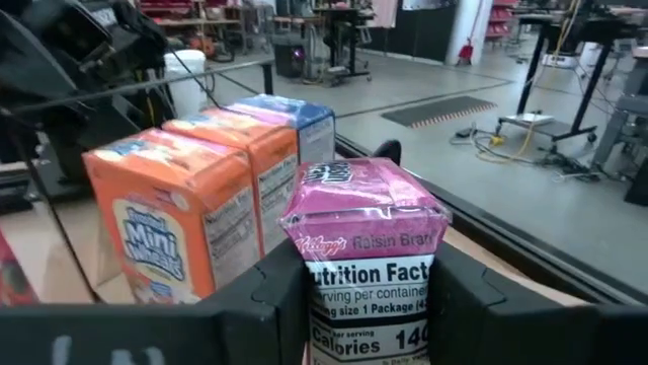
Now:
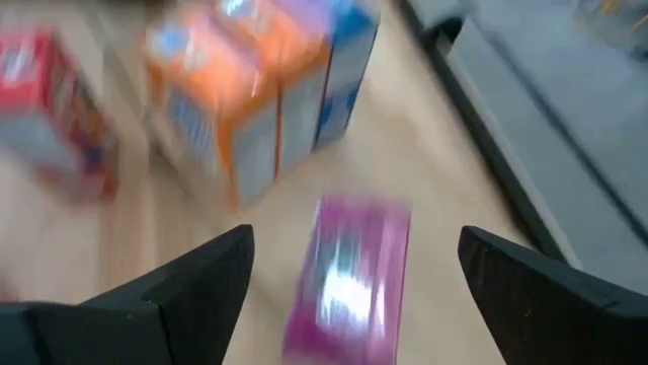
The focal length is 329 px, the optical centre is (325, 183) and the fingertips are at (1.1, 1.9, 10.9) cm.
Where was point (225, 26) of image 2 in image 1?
[181, 132]
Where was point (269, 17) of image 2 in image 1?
[230, 119]
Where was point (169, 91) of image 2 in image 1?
[122, 204]
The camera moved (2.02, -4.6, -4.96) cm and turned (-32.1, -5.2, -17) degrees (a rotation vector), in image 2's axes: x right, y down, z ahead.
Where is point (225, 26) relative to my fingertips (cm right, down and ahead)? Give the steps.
Same point in image 1: (181, 132)
Lens distortion: small
Corrected for the turn = (181, 132) rotated by (32.1, 5.2, 17) degrees = (233, -147)
Parallax in y = -147 - 26 = -173 px
Pixels from centre = -147 - 183 = -330 px
Depth = (focal length · move down - pixels from centre · move ahead) / parallax = (329 · (-4.6) - (-330) · (-4.96)) / (-173) = (-1513.4 - 1636.8) / (-173) = -3150.2 / (-173) = 18.2 cm
Right of the camera = (x - centre x) · depth / focal length = (225 - 325) · 18.2 / 329 = -5.5 cm
Down from the camera = (y - centre y) · depth / focal length = (26 - 183) · 18.2 / 329 = -8.7 cm
Offset = (right, down, depth) - fingertips = (-5.5, -8.7, 18.2) - (1.1, 1.9, 10.9) = (-6.6, -10.6, 7.3) cm
Between the fingers? no
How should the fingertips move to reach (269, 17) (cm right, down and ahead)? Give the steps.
Same point in image 1: (230, 119)
Lens distortion: small
Corrected for the turn = (230, 119) rotated by (32.1, 5.2, 17) degrees = (298, -151)
Parallax in y = -151 - 17 = -168 px
Pixels from centre = -151 - 183 = -334 px
Depth = (focal length · move down - pixels from centre · move ahead) / parallax = (329 · (-4.6) - (-334) · (-4.96)) / (-168) = (-1513.4 - 1656.64) / (-168) = -3170.04 / (-168) = 18.9 cm
Right of the camera = (x - centre x) · depth / focal length = (269 - 325) · 18.9 / 329 = -3.2 cm
Down from the camera = (y - centre y) · depth / focal length = (17 - 183) · 18.9 / 329 = -9.5 cm
Offset = (right, down, depth) - fingertips = (-3.2, -9.5, 18.9) - (1.1, 1.9, 10.9) = (-4.3, -11.4, 8.0) cm
Between the fingers? no
